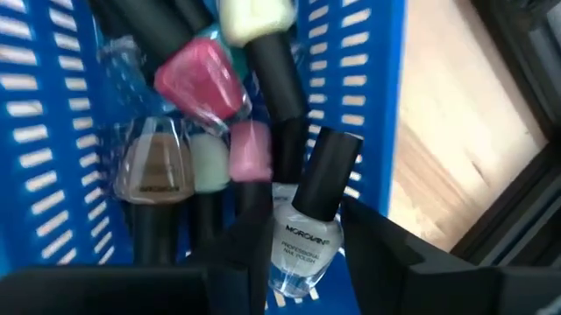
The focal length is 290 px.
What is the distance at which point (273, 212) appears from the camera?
4.00 inches

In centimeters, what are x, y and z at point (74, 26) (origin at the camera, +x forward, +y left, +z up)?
(10.1, 7.4, 4.8)

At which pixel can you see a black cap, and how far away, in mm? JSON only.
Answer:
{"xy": [328, 175], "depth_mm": 97}

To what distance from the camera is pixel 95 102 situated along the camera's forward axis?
0.109 m

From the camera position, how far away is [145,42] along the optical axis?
3.73 inches

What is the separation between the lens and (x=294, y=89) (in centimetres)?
9.8

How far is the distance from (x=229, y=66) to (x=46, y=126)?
60 mm

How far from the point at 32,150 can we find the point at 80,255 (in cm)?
4.1

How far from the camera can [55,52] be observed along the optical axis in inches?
3.54

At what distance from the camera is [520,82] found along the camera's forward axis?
0.575 feet

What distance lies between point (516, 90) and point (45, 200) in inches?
9.76

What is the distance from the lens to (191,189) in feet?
0.338

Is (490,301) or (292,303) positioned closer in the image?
(490,301)

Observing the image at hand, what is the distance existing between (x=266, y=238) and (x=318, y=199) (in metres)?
0.027

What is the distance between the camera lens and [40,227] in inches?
3.26

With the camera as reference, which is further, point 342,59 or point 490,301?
point 342,59

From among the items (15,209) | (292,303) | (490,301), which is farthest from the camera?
(292,303)

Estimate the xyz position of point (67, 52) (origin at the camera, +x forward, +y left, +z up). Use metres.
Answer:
(0.095, 0.072, 0.036)
